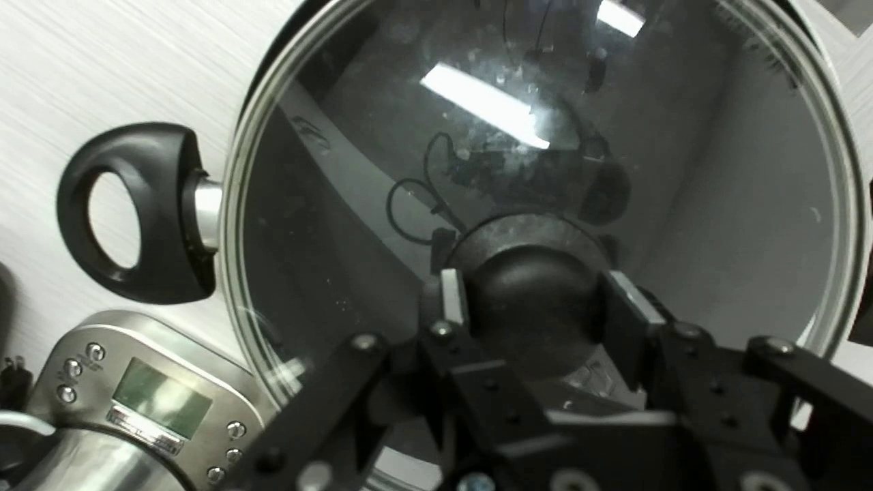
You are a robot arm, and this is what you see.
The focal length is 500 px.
- Estimate the camera's range to the display at [150, 393]. I need it in cm.
- roughly 34.7 centimetres
- Width across the pot handle at [146, 152], please. I need it in cm.
- roughly 5.6 centimetres
- How far does the camera sit from the lid at [635, 116], in cm?
- roughly 18.6 centimetres
- Estimate the actual length of the display at [150, 393]. I need it in cm.
- roughly 6.1 centimetres
